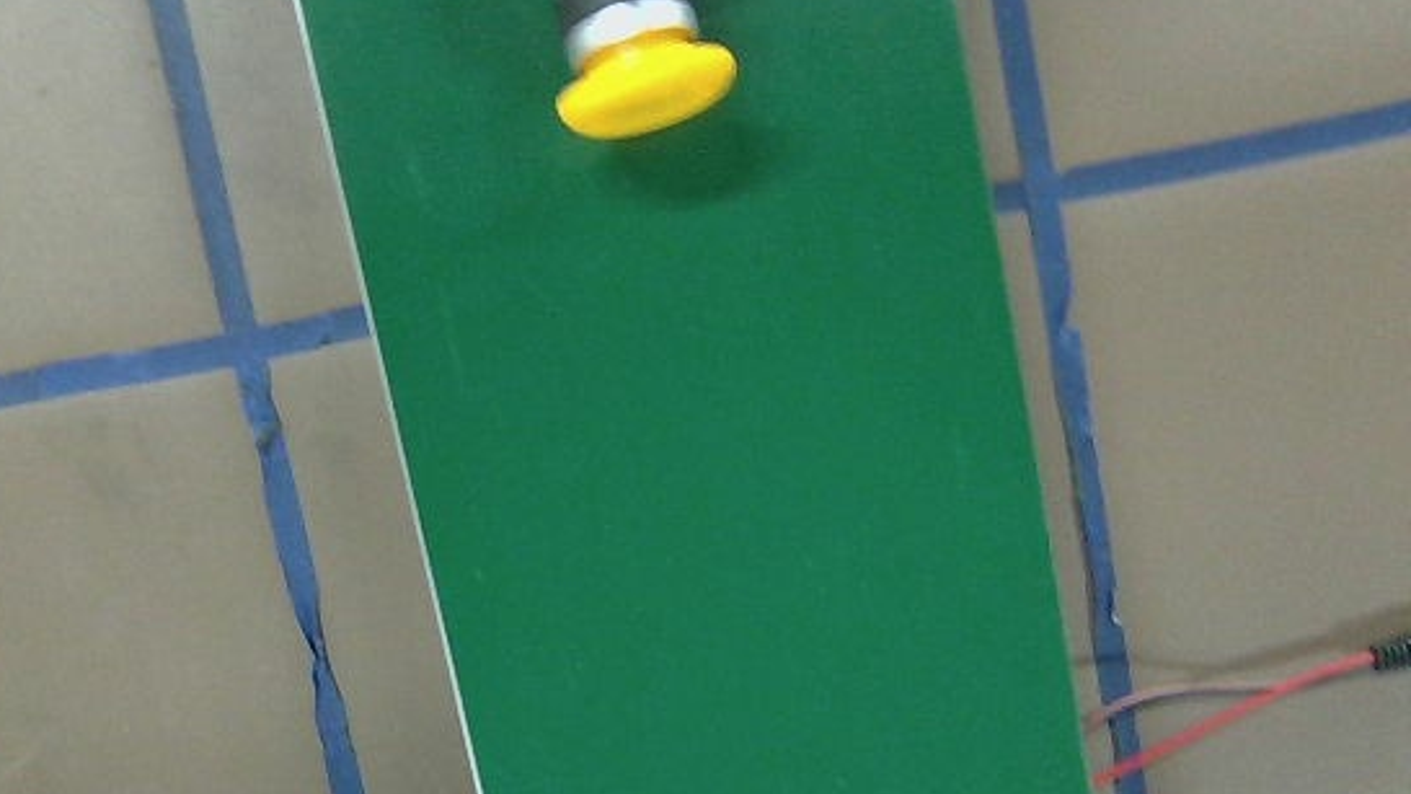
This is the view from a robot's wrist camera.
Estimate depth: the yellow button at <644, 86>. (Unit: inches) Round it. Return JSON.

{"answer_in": 10}

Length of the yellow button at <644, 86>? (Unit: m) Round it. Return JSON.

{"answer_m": 0.04}

